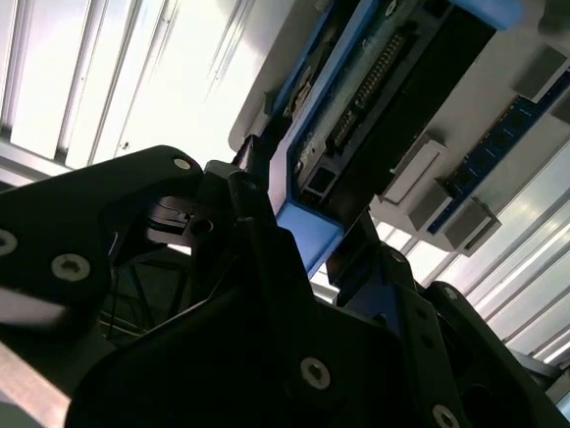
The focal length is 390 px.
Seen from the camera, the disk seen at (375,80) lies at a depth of 106 mm.
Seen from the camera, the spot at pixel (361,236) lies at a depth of 135 mm.
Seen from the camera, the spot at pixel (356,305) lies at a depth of 118 mm.
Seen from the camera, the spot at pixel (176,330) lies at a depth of 70 mm.
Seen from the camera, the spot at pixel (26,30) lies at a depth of 235 mm.
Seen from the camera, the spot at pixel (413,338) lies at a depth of 86 mm.
